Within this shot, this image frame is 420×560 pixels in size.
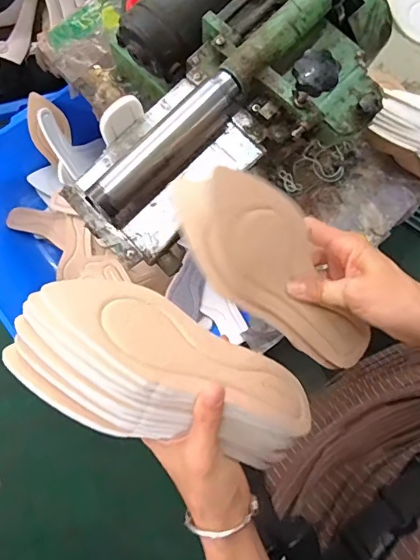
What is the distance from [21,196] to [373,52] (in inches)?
29.43

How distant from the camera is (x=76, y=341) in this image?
30.3cm

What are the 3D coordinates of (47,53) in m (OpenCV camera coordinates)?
(-0.267, -0.373, 0.659)

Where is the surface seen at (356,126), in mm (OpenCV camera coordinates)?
(151, -164, 461)

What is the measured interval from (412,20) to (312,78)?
1.656 ft

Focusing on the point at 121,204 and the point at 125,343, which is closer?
the point at 125,343

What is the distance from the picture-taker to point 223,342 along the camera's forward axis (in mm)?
362

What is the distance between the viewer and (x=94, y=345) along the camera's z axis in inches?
11.83

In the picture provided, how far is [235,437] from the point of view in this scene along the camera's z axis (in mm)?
353

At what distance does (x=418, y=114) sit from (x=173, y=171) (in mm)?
381

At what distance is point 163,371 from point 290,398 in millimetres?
121

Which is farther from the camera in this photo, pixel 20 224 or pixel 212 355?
pixel 20 224

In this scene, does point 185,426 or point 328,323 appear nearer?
point 185,426

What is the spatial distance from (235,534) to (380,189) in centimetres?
52.3

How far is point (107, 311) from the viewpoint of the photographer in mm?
324

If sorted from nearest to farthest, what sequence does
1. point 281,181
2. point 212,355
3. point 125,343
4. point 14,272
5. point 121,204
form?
point 125,343, point 212,355, point 121,204, point 281,181, point 14,272

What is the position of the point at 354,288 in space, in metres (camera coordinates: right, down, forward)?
(0.108, 0.002, 0.356)

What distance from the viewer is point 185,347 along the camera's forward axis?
13.41 inches

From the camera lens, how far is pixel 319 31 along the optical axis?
46.0 cm

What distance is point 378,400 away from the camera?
547mm

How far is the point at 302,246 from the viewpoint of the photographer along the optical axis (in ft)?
1.235

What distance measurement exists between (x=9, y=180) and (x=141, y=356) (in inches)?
29.73

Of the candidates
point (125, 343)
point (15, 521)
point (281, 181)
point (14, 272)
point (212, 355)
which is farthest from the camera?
point (15, 521)
